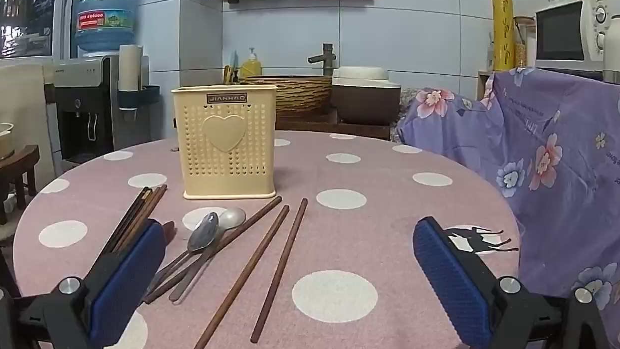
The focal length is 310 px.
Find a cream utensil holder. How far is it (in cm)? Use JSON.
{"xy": [225, 124], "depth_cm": 40.1}
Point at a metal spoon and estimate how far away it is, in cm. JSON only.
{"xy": [233, 216], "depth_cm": 34.5}
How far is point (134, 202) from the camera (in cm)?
38.4
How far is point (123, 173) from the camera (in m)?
0.51
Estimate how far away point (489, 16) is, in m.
1.20
